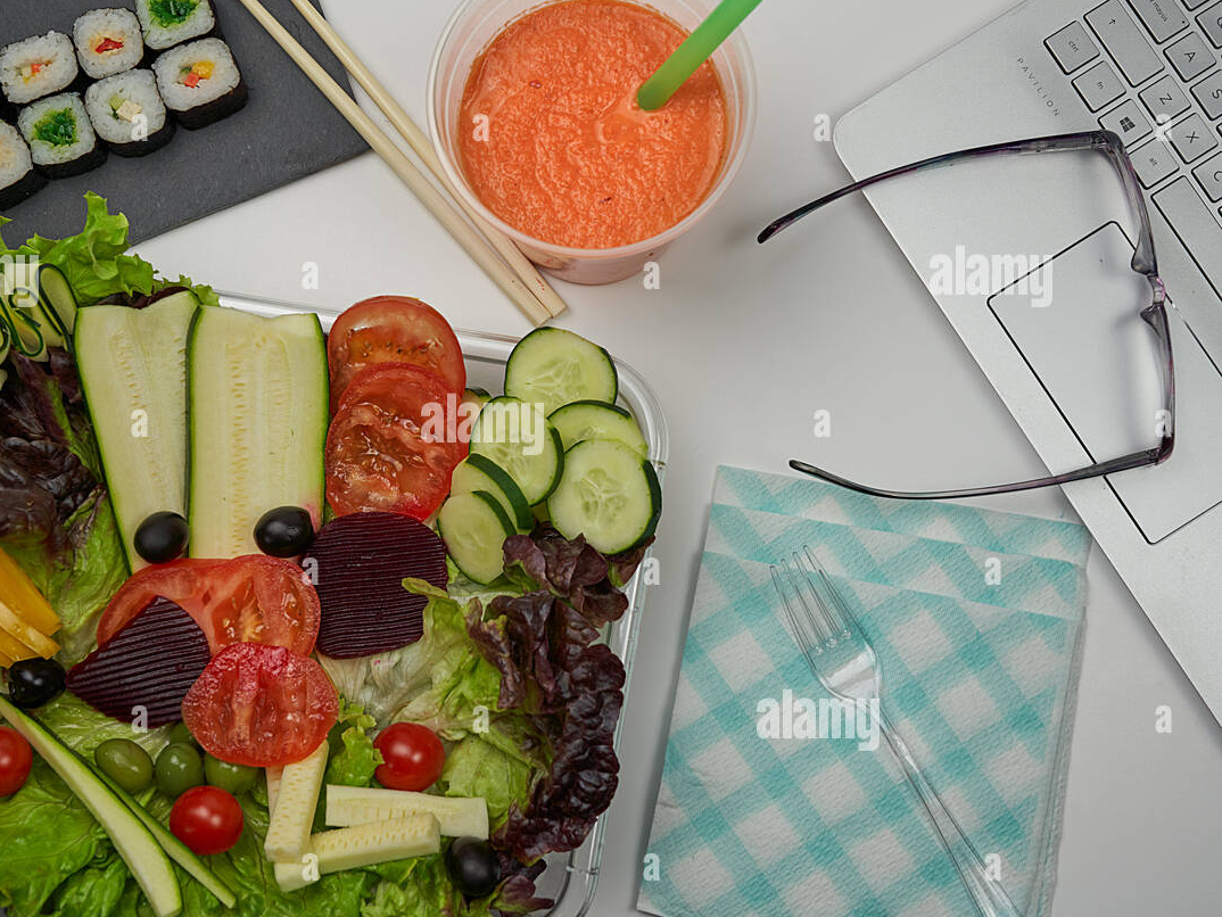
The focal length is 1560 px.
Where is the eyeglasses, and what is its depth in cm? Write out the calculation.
Position in the image: (1138, 264)
Edges: (1025, 140), (1058, 484)
Size in the image = √((1058 − 1025)² + (484 − 140)²) = 346 px
Actual size ≈ 13.5 cm
Depth = focal length × actual size / size in the image = 1560 × 13.5 / 346 = 60.9 cm
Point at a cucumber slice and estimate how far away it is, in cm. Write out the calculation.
Position in the image: (138, 405)
Edges: (135, 310), (141, 568)
Size in the image = √((141 − 135)² + (568 − 310)²) = 258 px
Actual size ≈ 9.4 cm
Depth = focal length × actual size / size in the image = 1560 × 9.4 / 258 = 56.8 cm
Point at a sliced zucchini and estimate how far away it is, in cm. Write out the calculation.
Position in the image: (104, 810)
Edges: (0, 694), (181, 908)
Size in the image = √((181 − 0)² + (908 − 694)²) = 280 px
Actual size ≈ 9.6 cm
Depth = focal length × actual size / size in the image = 1560 × 9.6 / 280 = 53.5 cm
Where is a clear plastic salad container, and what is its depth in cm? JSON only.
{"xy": [482, 376], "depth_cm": 61.0}
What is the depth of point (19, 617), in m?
0.548
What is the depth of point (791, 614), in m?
0.610
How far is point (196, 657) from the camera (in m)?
0.551
